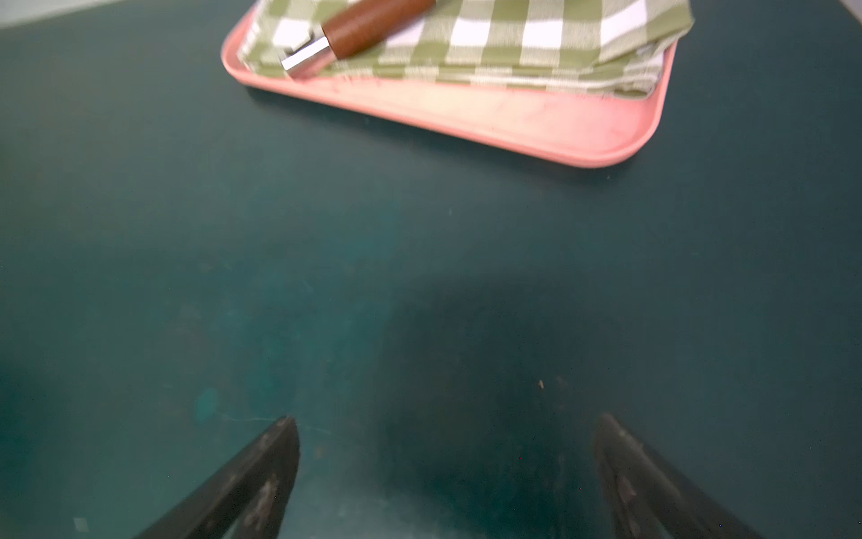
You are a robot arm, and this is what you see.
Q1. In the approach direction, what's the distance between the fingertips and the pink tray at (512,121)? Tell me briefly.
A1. Something like 14.3cm.

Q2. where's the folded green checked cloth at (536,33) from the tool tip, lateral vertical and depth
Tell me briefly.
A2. About 6.1cm right, 12.8cm up and 19.3cm forward.

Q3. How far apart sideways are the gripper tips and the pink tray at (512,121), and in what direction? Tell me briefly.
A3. Best guess: 4.0cm right.

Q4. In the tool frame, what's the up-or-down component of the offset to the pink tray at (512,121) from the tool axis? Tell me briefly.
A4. 7.8cm up relative to the gripper axis.

